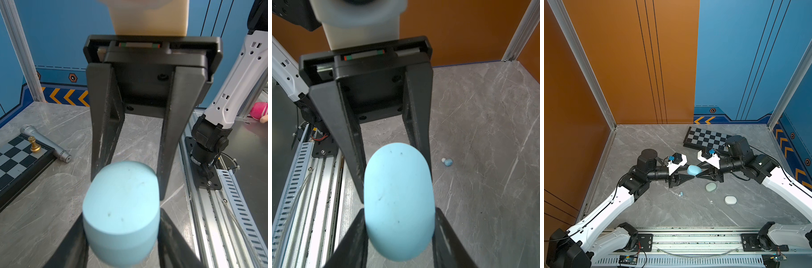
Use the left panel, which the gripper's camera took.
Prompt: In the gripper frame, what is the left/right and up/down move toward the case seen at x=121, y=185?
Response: 0.000 m to the left; 0.026 m up

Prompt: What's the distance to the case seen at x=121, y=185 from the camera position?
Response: 0.082 m

